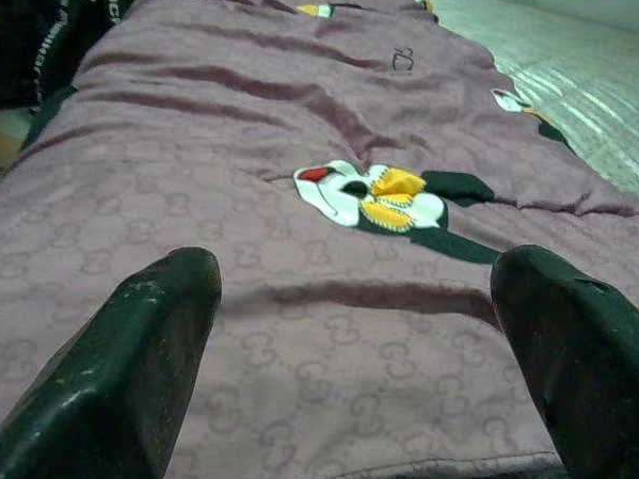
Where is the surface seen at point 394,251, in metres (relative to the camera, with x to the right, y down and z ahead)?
(0.040, 0.006, 0.231)

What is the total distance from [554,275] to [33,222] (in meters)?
0.223

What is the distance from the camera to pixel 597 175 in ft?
1.259

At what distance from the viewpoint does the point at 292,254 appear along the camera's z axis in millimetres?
214

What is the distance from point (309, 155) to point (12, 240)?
0.182 meters

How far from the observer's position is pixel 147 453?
6.7 cm

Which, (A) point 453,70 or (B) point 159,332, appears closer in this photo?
(B) point 159,332

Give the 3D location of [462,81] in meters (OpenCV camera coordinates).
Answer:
(0.163, -0.179, 0.494)

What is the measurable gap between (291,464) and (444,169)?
0.834 ft

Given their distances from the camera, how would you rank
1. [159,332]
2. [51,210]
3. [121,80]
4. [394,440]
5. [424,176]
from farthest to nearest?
[121,80] → [424,176] → [51,210] → [394,440] → [159,332]

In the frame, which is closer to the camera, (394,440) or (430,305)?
(394,440)

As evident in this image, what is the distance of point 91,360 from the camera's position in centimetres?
5.9

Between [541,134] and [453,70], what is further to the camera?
[453,70]

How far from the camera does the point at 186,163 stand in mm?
272

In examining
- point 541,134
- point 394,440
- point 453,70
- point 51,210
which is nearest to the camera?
point 394,440

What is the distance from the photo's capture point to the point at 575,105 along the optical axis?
639 mm

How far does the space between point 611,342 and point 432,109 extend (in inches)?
14.59

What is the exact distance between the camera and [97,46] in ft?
1.392

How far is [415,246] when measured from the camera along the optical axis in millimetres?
240

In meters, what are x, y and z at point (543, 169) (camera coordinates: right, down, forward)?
(0.189, -0.059, 0.363)

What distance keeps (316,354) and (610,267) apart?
20.5cm

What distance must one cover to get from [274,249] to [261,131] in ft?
0.488

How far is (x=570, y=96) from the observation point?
2.190 feet
